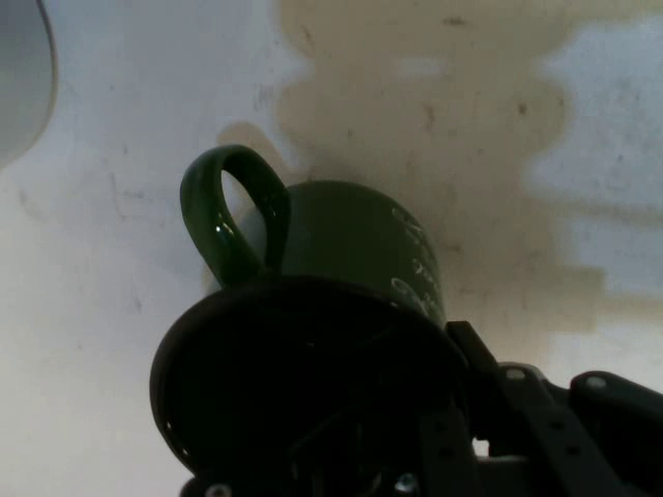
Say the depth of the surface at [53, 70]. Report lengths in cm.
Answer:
About 24.1 centimeters from the camera.
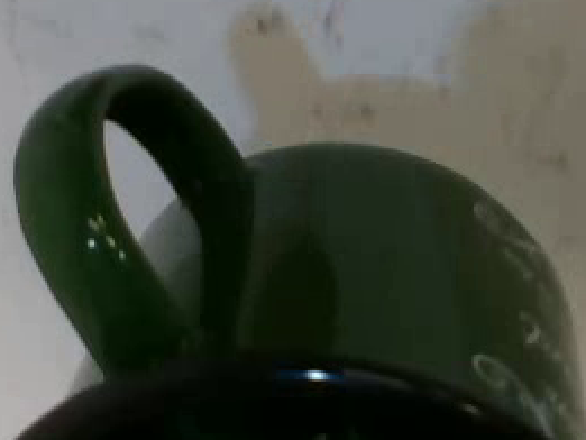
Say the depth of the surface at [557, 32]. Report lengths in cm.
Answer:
About 29.6 centimeters from the camera.
